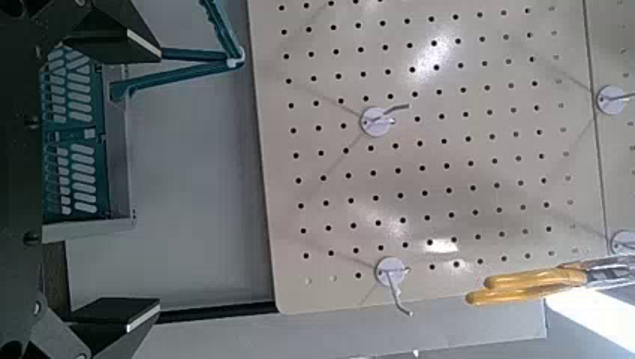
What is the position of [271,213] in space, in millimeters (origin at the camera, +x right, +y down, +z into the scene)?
(-54, 36, 374)

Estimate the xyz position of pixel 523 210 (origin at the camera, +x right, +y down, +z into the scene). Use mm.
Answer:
(241, 34, 380)

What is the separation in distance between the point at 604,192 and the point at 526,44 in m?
0.200

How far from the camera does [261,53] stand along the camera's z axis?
1.227 ft

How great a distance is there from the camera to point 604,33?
382mm

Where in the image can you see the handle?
(187,68)

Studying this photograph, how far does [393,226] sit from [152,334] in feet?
1.047

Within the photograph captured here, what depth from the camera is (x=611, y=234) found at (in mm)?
383

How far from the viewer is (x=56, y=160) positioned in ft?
0.969

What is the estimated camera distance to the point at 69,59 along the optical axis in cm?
30.2

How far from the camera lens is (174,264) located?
0.401 meters

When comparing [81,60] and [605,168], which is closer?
[81,60]

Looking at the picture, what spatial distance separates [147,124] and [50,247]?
18.2 cm

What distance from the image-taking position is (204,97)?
0.400 meters

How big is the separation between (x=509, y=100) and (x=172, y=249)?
44.5 cm

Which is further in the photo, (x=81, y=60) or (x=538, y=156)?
(x=538, y=156)

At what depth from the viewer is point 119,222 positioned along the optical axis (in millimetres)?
269

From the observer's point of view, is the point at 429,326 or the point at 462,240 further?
the point at 429,326
